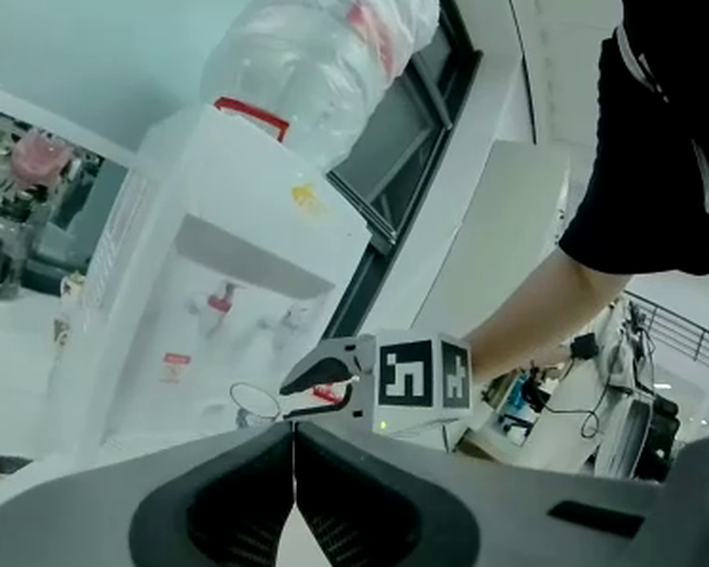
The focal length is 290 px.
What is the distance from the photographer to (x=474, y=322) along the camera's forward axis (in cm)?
148.2

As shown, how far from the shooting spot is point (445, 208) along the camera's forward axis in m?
1.68

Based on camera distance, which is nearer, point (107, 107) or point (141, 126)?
point (107, 107)

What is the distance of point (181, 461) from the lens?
0.213 feet

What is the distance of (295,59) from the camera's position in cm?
33.0

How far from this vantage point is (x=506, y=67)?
1.70 m

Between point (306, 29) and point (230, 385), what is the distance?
1.767 feet

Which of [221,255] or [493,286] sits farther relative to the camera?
[493,286]

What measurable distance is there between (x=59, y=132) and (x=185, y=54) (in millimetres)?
453

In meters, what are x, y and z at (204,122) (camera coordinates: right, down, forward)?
(-0.136, -0.155, 0.225)

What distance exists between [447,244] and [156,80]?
1546mm

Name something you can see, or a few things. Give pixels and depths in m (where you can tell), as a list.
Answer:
- big water bottle [320, 39]
- dispenser [225, 248]: 0.302 m

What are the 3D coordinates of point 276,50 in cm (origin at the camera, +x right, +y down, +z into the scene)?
(-9.2, -32.3, 32.0)

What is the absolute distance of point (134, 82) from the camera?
1.887 feet

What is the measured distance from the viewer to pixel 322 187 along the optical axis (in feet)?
1.20

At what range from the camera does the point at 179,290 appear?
29.3cm

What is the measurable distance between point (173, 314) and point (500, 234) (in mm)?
1607

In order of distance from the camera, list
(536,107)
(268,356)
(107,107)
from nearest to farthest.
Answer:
(268,356)
(107,107)
(536,107)
